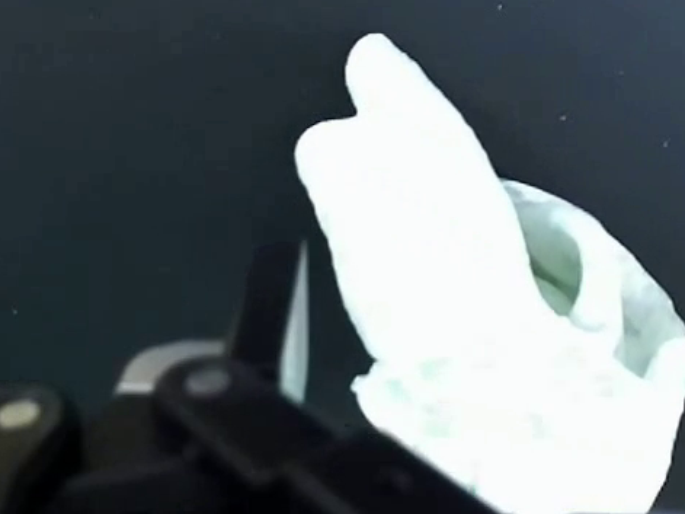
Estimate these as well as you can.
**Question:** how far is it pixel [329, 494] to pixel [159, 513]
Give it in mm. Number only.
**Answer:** 33

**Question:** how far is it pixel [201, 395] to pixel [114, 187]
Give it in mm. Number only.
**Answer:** 396

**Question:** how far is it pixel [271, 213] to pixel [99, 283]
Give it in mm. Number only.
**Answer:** 96

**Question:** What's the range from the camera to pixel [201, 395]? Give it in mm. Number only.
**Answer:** 115

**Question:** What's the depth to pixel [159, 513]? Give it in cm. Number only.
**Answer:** 11.8

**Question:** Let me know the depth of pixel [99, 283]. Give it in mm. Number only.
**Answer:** 526

